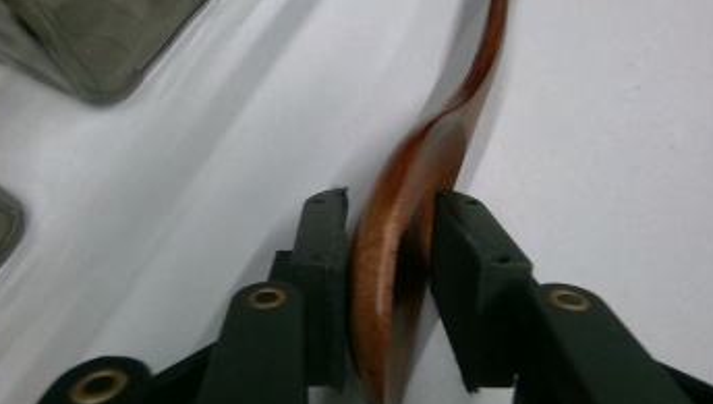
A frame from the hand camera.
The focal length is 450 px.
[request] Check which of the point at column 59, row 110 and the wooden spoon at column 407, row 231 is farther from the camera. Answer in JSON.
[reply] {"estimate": "point at column 59, row 110"}
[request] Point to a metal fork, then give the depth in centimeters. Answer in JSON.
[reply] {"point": null, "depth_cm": null}
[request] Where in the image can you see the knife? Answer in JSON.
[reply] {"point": null}
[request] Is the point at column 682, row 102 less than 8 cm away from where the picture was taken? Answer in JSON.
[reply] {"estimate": false}
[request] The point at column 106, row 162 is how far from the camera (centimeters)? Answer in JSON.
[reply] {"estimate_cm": 12.2}
